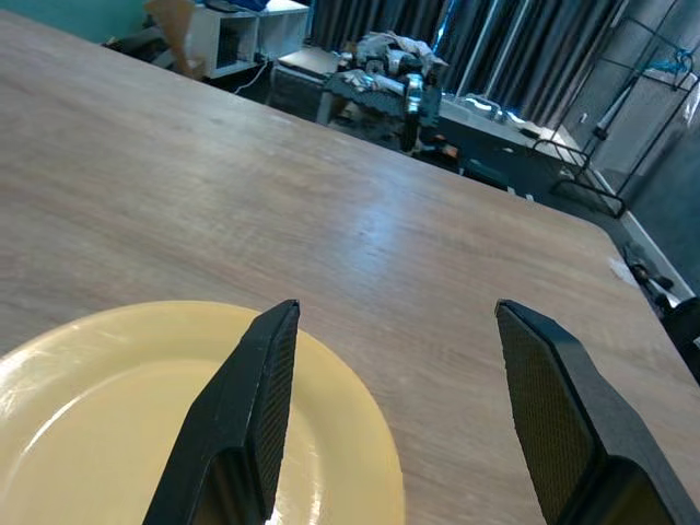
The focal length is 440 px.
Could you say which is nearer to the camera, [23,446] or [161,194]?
[23,446]

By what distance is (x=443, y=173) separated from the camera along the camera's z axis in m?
0.634

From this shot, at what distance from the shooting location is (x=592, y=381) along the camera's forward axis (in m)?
0.076

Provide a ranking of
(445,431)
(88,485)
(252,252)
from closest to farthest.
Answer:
(88,485), (445,431), (252,252)

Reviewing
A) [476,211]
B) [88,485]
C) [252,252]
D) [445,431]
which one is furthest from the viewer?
[476,211]

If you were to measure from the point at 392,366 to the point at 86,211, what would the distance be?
254 millimetres

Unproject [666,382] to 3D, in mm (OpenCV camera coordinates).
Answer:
(260, 104, 364)

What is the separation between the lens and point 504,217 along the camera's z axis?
0.564 meters

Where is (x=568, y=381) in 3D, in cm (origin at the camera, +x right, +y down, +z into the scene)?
(3.7, 2.1, 7.5)

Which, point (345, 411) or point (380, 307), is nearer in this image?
point (345, 411)

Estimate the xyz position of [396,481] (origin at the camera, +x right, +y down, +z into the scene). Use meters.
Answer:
(0.022, 0.106, 0.207)

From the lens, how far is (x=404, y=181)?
56.8 centimetres

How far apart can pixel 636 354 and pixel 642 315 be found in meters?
0.083

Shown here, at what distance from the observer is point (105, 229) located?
12.79 inches

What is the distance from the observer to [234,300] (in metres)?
0.300

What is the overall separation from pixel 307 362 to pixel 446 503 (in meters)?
0.102

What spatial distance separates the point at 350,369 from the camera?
0.257 meters

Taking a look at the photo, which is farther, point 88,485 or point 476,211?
point 476,211

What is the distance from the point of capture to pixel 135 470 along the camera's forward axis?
7.43 inches

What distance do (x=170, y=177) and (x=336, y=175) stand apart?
7.40 inches

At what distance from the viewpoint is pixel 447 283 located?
395mm

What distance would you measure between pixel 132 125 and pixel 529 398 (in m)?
0.507
